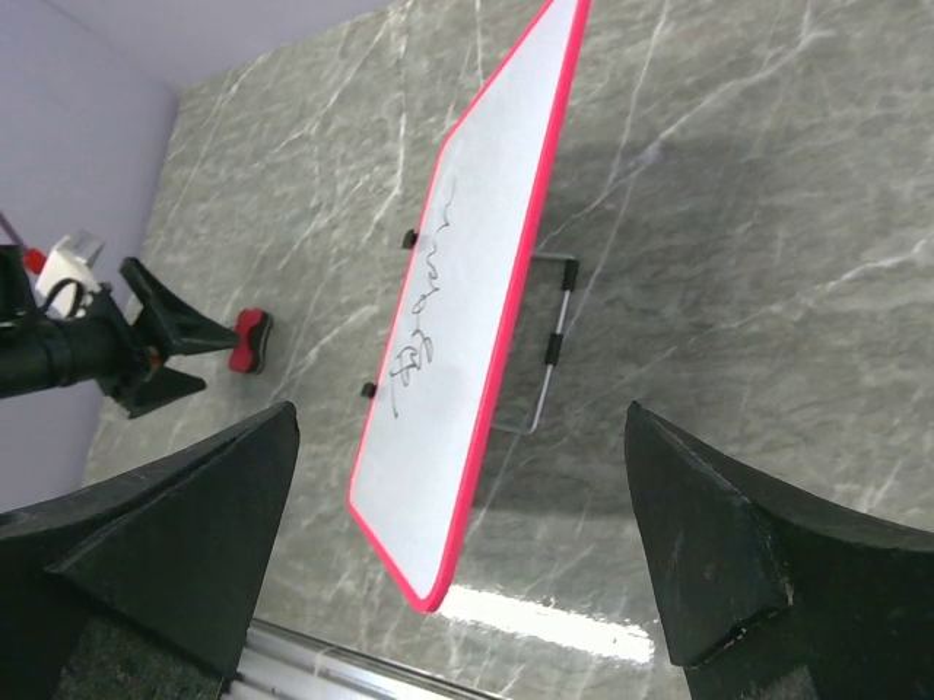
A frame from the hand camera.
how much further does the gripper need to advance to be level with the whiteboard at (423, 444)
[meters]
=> 0.085 m
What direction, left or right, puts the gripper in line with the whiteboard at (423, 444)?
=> left
